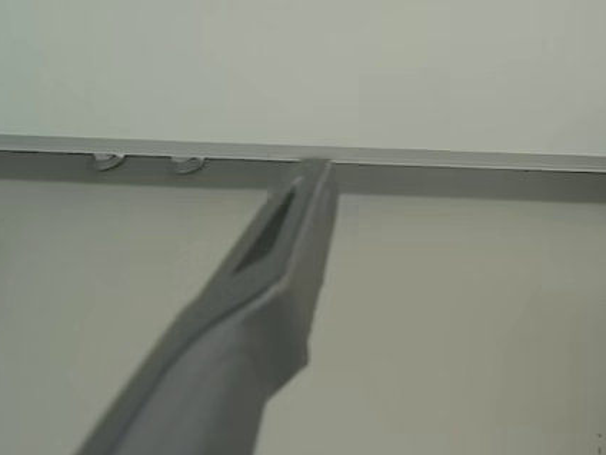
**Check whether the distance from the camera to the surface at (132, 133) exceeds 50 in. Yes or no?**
no

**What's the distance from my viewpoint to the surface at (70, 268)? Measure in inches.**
31.0 in

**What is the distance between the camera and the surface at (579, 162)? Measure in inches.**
25.9 in

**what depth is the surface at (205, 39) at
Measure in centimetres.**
67.5 cm

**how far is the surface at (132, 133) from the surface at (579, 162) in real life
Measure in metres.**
0.462 m

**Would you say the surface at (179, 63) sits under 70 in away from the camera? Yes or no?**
yes

